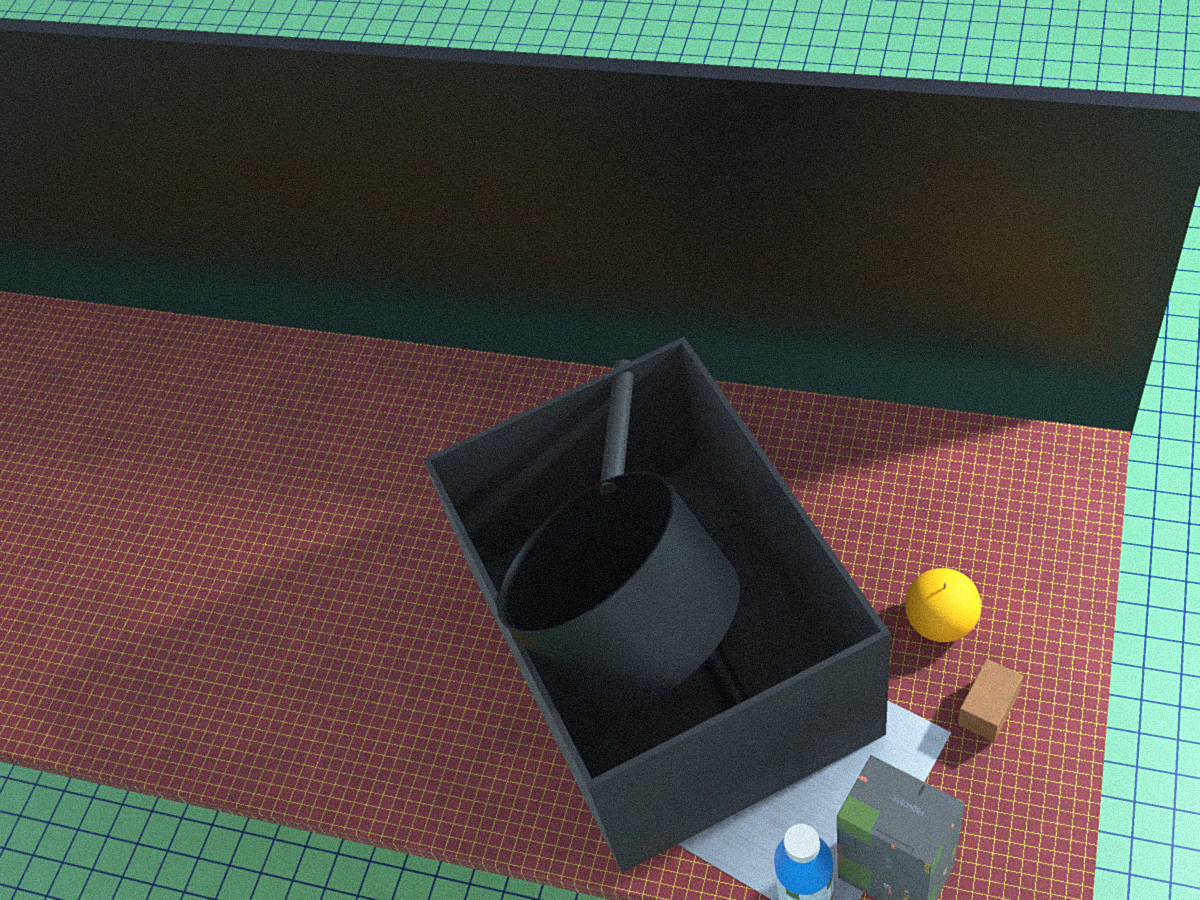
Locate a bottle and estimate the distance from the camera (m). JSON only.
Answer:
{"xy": [804, 866], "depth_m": 1.250}

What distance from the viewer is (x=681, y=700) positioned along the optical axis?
1.506 m

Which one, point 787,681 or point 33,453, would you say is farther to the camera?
point 33,453

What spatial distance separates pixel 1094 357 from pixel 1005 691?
423mm

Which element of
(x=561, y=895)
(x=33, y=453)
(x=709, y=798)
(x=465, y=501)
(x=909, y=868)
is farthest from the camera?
(x=561, y=895)

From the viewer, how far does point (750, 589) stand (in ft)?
5.149

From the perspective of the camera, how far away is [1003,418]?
5.426 feet

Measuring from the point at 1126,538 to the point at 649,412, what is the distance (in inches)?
45.64

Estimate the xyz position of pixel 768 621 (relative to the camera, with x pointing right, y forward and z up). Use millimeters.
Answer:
(181, 1544, -184)

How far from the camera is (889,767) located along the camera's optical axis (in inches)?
49.81

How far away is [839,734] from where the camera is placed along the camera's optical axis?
139.9 centimetres

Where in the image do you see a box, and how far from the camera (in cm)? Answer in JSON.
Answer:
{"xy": [990, 700], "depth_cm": 142.0}

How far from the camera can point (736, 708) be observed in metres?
1.258

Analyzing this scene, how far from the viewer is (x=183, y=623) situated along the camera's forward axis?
65.11 inches

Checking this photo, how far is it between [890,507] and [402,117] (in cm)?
69.4

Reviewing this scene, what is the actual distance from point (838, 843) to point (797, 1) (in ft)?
7.883

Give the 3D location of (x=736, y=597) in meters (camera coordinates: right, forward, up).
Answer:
(0.125, 1.321, -0.135)

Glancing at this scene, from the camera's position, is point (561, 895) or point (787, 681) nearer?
point (787, 681)

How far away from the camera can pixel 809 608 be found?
149.4 centimetres
